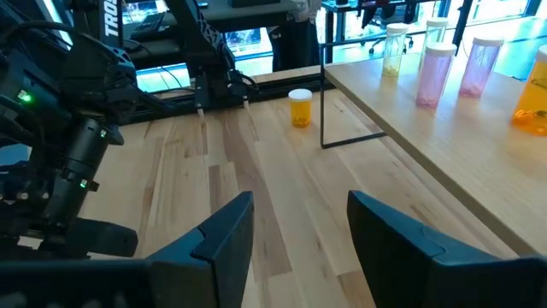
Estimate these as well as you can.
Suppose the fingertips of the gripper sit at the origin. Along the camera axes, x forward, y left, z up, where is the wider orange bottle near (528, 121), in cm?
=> (13.5, -21.2, 4.8)
